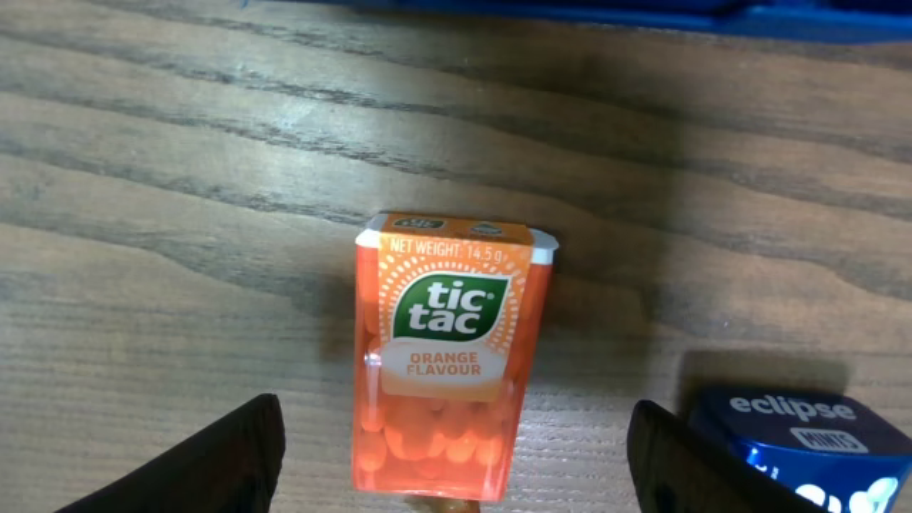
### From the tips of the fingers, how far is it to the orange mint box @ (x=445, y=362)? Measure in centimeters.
~1.4 centimeters

